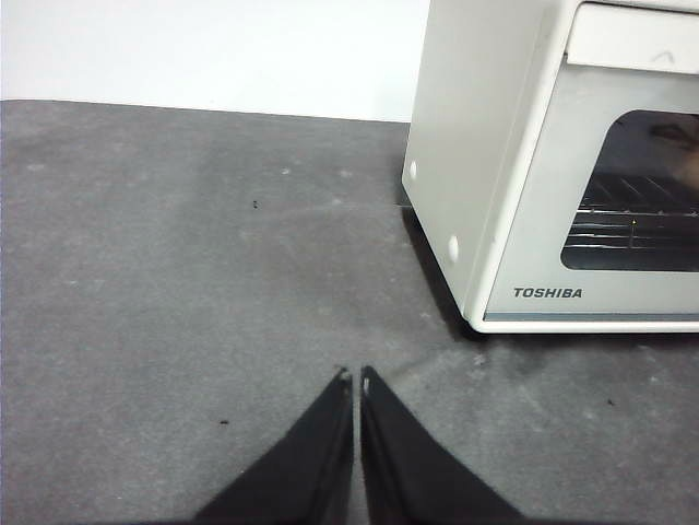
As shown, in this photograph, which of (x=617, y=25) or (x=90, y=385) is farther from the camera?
(x=90, y=385)

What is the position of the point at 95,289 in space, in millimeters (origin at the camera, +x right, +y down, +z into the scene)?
(-172, 17, 327)

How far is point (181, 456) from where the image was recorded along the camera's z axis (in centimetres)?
23.1

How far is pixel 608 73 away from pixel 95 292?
0.32 metres

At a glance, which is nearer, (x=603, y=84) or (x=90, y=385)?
(x=603, y=84)

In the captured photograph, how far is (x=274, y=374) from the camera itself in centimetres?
27.9

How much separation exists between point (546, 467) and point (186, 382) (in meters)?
0.19

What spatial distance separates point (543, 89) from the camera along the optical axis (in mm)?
216

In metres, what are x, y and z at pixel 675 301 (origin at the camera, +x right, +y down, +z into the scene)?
(0.189, 0.023, 0.297)

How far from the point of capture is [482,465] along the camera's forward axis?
24.4 cm

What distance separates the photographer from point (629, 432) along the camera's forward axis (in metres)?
0.27

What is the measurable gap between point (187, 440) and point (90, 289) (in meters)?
0.14

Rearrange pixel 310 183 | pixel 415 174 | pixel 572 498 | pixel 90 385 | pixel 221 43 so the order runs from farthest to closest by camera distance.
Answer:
1. pixel 221 43
2. pixel 310 183
3. pixel 415 174
4. pixel 90 385
5. pixel 572 498

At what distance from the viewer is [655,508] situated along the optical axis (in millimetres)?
233

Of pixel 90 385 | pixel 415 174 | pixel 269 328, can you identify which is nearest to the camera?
pixel 90 385

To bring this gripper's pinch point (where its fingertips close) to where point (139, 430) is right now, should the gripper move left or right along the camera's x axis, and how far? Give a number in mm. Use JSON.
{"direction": "left", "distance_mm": 107}

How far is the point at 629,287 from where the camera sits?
0.939ft

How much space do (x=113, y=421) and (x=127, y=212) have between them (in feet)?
0.73

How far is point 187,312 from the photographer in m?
0.32

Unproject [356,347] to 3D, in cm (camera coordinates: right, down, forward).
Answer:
(-0.1, 5.2, 30.5)

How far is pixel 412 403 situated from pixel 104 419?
157 millimetres

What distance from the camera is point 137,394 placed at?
0.26 meters

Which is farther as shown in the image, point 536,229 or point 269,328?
point 269,328

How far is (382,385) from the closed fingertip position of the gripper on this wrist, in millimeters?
19

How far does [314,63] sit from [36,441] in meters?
0.55

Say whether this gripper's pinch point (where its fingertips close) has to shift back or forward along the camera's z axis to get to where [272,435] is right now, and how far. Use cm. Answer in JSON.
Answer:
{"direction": "forward", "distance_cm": 12.1}

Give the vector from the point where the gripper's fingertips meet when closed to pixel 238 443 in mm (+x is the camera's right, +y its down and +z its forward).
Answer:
(-58, 57, 116)
